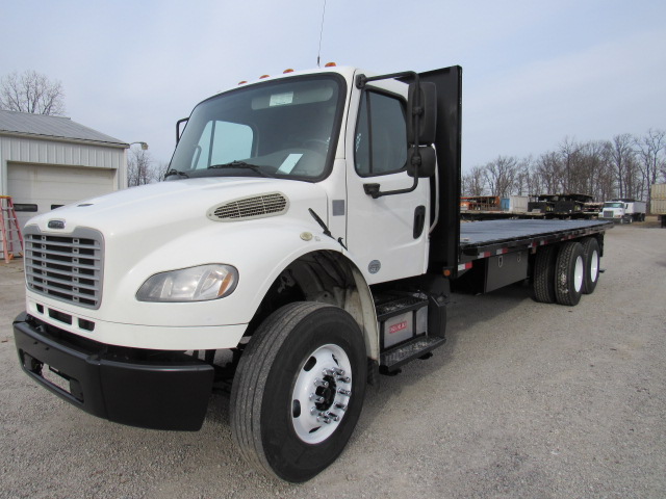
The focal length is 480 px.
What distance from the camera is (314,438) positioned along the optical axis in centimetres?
278

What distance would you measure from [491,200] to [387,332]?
115ft

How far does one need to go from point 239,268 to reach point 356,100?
159 centimetres

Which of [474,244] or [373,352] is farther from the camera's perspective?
[474,244]

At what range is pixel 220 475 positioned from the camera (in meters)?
2.85

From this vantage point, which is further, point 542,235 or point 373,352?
point 542,235

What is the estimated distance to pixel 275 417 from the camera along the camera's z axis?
96.2 inches

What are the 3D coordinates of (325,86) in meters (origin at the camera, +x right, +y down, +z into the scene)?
(-0.05, -1.12, 3.29)

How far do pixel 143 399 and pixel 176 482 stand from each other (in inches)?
32.7

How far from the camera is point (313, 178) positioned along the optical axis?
311 centimetres

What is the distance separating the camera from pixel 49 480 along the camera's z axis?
278cm

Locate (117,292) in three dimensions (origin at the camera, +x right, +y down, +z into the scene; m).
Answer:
(-1.03, 0.21, 2.28)

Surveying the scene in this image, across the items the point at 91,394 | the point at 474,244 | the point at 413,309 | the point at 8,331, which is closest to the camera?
the point at 91,394

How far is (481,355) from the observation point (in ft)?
16.9

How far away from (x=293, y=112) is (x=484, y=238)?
121 inches

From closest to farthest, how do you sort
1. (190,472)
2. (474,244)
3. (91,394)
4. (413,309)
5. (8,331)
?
1. (91,394)
2. (190,472)
3. (413,309)
4. (474,244)
5. (8,331)

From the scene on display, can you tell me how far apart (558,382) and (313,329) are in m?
2.83

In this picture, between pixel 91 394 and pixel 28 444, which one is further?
pixel 28 444

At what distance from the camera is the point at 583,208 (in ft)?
106

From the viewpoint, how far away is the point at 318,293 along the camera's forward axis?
337 centimetres

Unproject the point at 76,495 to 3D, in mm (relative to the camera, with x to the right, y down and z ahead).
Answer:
(-1417, 1359, 2645)

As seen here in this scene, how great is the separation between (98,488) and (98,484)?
4 centimetres

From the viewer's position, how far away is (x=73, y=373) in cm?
238
